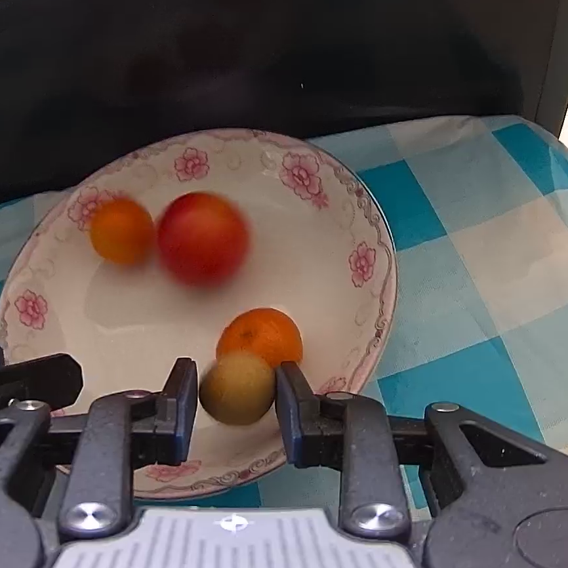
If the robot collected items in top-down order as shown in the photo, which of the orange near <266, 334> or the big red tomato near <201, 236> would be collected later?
the orange
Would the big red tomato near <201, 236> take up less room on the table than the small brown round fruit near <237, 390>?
no
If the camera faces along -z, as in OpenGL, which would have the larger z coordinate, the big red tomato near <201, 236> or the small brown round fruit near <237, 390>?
the small brown round fruit
